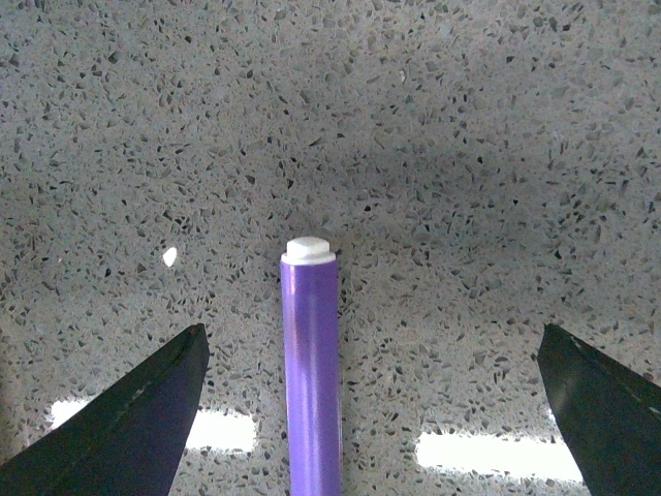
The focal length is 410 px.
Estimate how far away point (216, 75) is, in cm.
12.0
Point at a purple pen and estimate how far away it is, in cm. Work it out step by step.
Pixel: (308, 266)
Edge pixels: (285, 367), (338, 365)
Size in the image = √((338 - 285)² + (367 - 365)²) = 53 px
Actual size ≈ 1.5 cm
Distance from the camera = focal length · actual size / size in the image = 410 · 1.5 / 53 = 11.6 cm
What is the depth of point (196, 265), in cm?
12.8
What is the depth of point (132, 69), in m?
0.122
